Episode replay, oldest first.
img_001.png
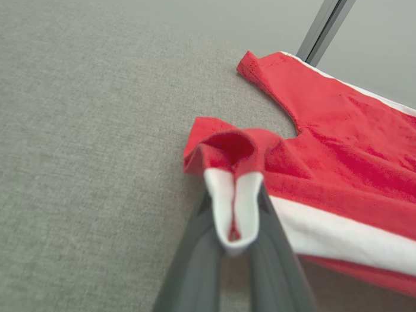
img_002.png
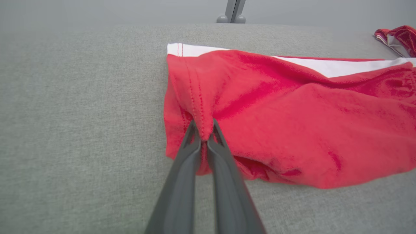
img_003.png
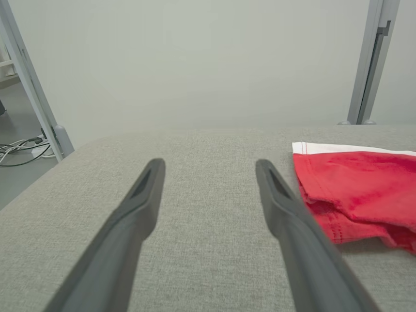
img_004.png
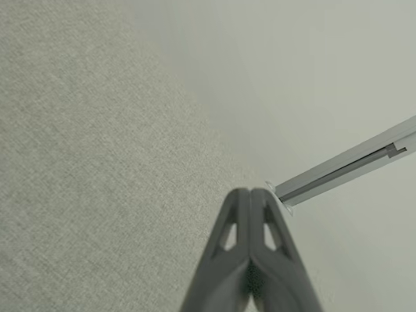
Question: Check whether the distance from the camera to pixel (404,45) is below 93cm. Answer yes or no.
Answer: yes

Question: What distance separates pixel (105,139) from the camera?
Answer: 26.9cm

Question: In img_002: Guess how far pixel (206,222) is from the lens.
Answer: 11.3cm

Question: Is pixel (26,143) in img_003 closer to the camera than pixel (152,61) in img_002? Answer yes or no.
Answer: no

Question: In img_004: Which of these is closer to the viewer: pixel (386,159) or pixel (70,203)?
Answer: pixel (70,203)

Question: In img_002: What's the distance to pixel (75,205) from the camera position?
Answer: 10.9cm

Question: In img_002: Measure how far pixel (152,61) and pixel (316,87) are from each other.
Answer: 19.8cm

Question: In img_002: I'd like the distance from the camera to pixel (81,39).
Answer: 21.2cm

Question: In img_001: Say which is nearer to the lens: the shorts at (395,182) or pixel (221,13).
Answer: the shorts at (395,182)

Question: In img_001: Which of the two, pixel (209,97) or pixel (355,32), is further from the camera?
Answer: pixel (355,32)

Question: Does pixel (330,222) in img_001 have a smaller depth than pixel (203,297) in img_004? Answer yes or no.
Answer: no

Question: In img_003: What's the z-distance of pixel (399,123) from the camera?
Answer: 65.3cm

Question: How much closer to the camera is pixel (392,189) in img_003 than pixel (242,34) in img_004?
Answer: 45.2cm

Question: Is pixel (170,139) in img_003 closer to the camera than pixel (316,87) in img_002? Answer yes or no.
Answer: no

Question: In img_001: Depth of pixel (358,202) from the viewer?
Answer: 12.5cm

